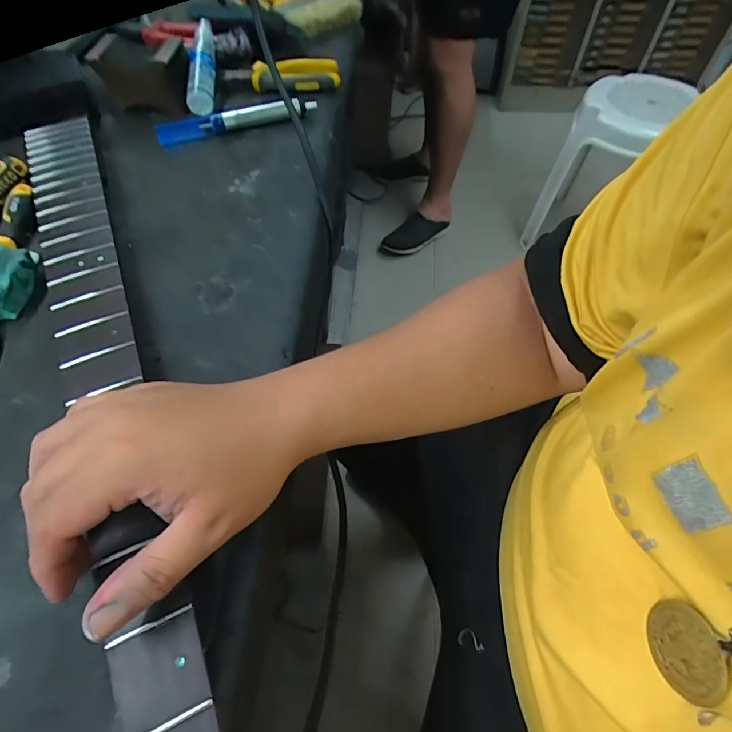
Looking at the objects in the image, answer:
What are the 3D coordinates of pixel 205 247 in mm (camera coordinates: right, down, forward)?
(-142, -104, 397)

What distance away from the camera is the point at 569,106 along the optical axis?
6.315ft

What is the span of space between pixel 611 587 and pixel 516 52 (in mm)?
2097

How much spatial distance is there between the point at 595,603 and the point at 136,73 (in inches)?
25.10

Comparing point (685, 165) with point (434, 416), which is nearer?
point (685, 165)

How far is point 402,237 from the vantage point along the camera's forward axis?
4.740ft

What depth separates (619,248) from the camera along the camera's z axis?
270 millimetres

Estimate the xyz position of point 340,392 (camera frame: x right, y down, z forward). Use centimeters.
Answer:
(-1.5, 1.6, 27.2)

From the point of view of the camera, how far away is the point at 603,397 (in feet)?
0.92

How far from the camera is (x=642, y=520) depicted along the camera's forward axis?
0.24 m

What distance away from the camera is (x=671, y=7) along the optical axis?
5.367 feet

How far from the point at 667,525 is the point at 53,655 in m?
0.33

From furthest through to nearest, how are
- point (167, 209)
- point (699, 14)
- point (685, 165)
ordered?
1. point (699, 14)
2. point (167, 209)
3. point (685, 165)

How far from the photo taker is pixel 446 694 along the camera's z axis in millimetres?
470

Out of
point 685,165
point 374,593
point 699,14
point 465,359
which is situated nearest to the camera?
point 685,165

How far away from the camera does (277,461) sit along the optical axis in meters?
0.24

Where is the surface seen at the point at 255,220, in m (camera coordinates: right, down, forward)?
(-0.104, -0.138, 0.426)

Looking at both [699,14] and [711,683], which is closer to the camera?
[711,683]

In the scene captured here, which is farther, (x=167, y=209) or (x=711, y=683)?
(x=167, y=209)

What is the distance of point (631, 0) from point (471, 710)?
7.625ft

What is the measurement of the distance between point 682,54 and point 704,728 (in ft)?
7.46

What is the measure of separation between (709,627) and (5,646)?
355 mm

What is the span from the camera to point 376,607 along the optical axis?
93.5 cm
